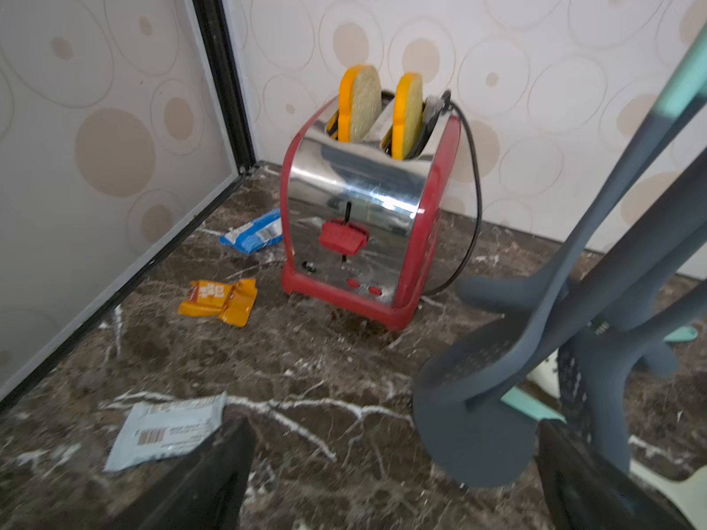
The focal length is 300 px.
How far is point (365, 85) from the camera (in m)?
0.337
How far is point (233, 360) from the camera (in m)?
0.336
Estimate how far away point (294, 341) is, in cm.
36.1
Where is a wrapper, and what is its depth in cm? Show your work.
Position in the image: (169, 431)
Endpoints: (158, 403), (171, 457)
Span in pixels = sqrt((171 - 158)^2 + (457 - 403)^2) = 56 px
Real span: about 4.9 cm
Distance = focal length * real span / span in pixels = 300 * 4.9 / 56 = 26.2 cm
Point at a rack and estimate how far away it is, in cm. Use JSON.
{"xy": [477, 441], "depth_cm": 31.3}
